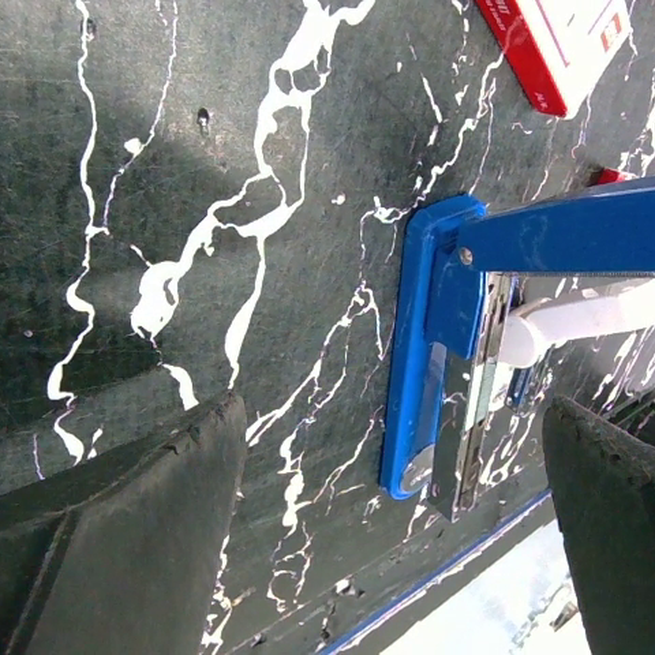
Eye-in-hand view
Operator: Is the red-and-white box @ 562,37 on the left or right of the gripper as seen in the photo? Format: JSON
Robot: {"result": "right"}
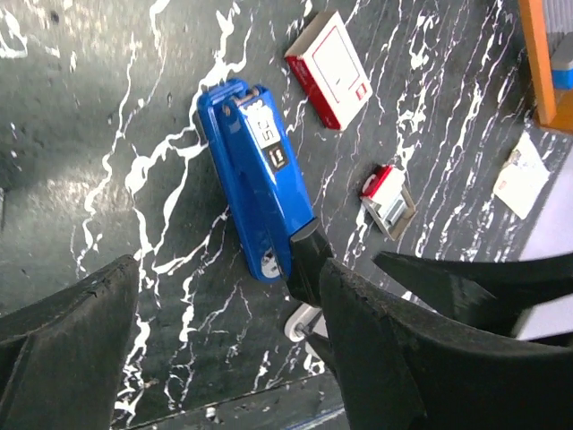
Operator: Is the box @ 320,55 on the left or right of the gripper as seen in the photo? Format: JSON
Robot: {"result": "right"}
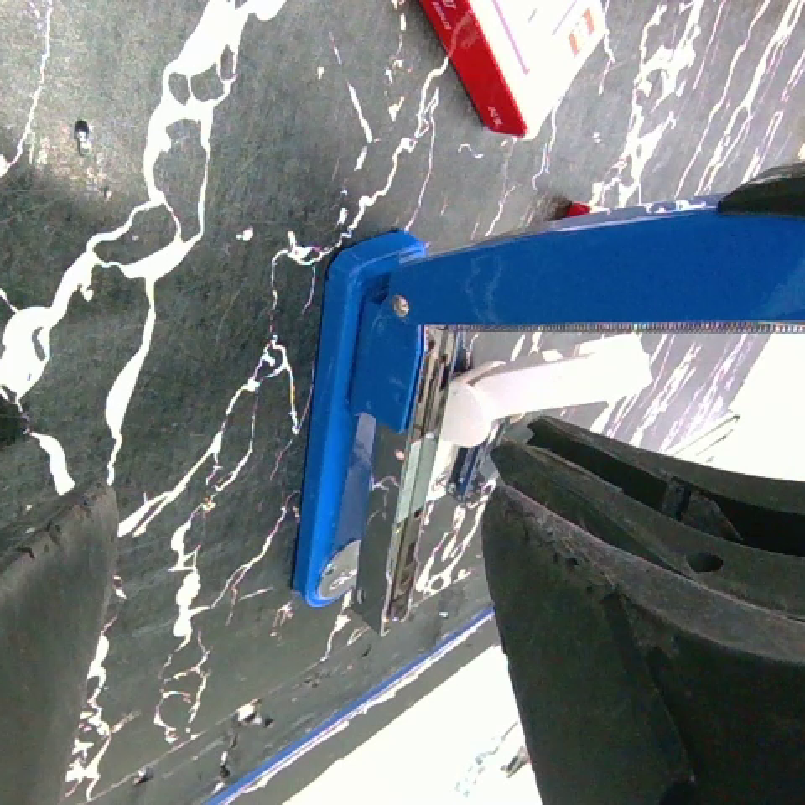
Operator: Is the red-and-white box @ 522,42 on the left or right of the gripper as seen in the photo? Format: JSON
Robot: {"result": "right"}
